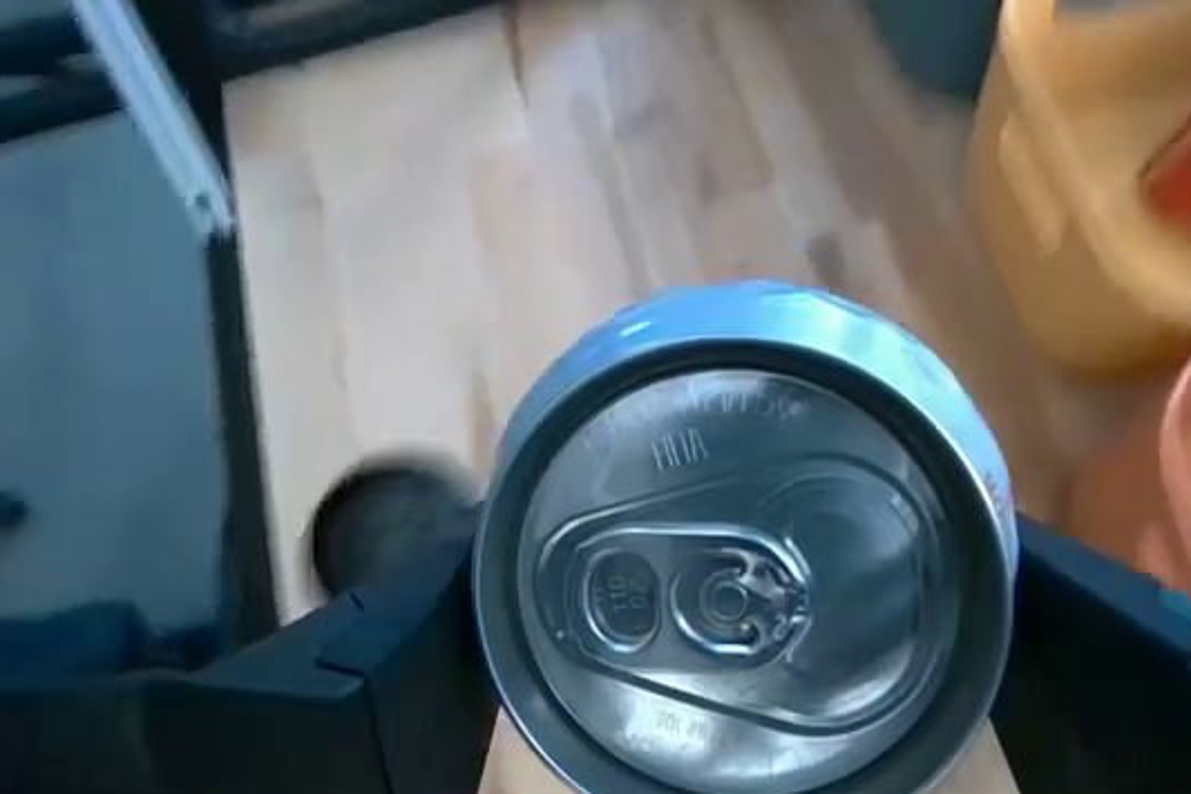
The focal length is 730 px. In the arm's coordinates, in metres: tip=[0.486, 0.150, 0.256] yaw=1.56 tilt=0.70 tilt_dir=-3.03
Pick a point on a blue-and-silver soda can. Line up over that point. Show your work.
Blue-and-silver soda can: pixel (745, 587)
Spot straight below the gripper: (735, 526)
Gap right in the image ≈ 0.001 m
Gap up in the image ≈ -0.011 m
Image right, in the arm's axes = (cos(yaw), sin(yaw)) = (cos(1.56), sin(1.56)) = (0.011, 1.000)
Image up, in the arm's axes = (-sin(yaw), cos(yaw)) = (-1.000, 0.011)
Move = gap right × image right + gap up × image up = 0.001 × (0.011, 1.000) + (-0.011) × (-1.000, 0.011) = (0.011, 0.001) m
Target = tip + move = (0.486, 0.150) + (0.011, 0.001) = (0.497, 0.151) m
Distance to move = √(0.011² + 0.001²) = 0.011 m
Lined up already (within 0.02 m)? 0.011 < 0.02, so yes
